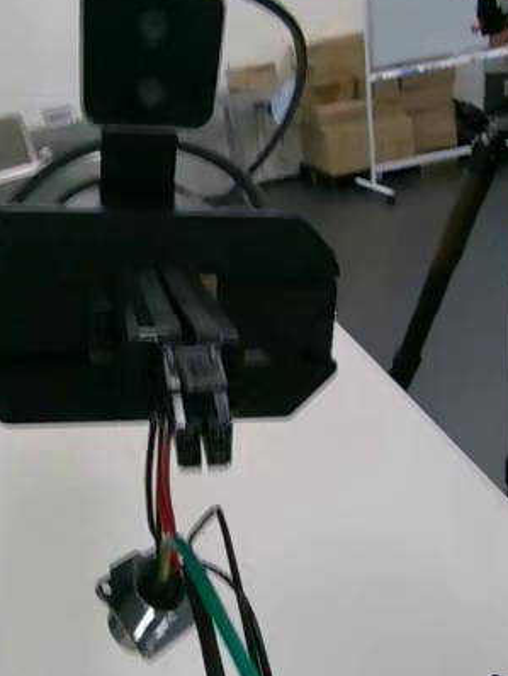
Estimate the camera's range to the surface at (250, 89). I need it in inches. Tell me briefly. Looking through the camera, the surface at (250, 89) is about 179.4 inches away.
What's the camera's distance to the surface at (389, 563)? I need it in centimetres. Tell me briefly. The surface at (389, 563) is at a depth of 62.8 centimetres.
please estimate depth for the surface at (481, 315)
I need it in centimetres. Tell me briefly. Looking through the camera, the surface at (481, 315) is about 282.2 centimetres away.
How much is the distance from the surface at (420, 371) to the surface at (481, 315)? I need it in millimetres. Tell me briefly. The surface at (420, 371) and the surface at (481, 315) are 537 millimetres apart.
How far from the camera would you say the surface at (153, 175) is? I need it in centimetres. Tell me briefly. The depth of the surface at (153, 175) is 22.3 centimetres.
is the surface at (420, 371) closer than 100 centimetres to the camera no
